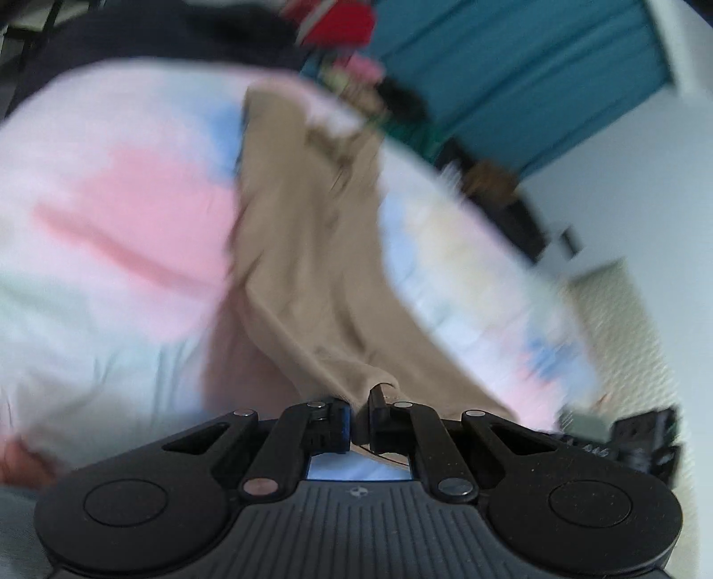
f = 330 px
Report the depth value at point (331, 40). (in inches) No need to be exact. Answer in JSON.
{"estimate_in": 39}
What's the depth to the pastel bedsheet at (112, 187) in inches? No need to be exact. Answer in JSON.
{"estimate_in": 9}
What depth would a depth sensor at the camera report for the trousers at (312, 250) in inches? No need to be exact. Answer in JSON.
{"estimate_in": 15}
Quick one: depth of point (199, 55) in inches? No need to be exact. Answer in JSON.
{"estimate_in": 15}
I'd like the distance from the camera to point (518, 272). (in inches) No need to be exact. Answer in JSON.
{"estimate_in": 40}
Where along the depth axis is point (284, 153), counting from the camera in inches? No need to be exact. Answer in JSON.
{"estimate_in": 16}
